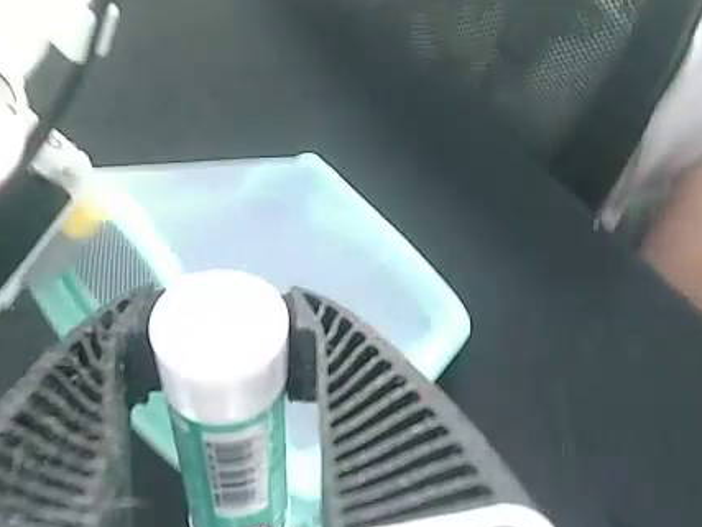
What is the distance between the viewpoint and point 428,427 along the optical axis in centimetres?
10.1

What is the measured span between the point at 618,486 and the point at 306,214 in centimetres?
19.4

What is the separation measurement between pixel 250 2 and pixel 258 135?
0.12 metres

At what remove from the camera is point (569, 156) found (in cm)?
47.1

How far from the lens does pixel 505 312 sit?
390 mm

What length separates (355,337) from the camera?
4.77 inches

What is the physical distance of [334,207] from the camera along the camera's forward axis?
1.281ft

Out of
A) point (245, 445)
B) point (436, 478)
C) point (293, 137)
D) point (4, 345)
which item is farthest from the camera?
point (293, 137)

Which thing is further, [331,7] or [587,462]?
[331,7]

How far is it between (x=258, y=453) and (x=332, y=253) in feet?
0.81

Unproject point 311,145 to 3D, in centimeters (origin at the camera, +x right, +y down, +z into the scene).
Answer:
(-2.2, -6.6, 41.0)

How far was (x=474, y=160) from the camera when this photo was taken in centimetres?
45.0

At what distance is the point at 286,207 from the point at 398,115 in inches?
4.35

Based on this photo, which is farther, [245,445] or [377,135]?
[377,135]

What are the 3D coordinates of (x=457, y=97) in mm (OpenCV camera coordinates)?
(69, -108, 480)

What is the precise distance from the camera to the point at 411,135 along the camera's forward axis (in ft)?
1.46

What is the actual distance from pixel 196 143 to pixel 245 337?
0.28 m

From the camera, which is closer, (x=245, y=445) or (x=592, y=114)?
(x=245, y=445)

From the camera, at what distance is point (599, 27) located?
40.9 cm

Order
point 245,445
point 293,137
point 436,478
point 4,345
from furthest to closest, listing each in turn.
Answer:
point 293,137 → point 4,345 → point 245,445 → point 436,478

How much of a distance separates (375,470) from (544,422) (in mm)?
281

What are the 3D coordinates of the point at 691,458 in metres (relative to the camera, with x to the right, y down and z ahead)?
(0.162, 0.093, 0.374)

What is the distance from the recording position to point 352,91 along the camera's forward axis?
450mm
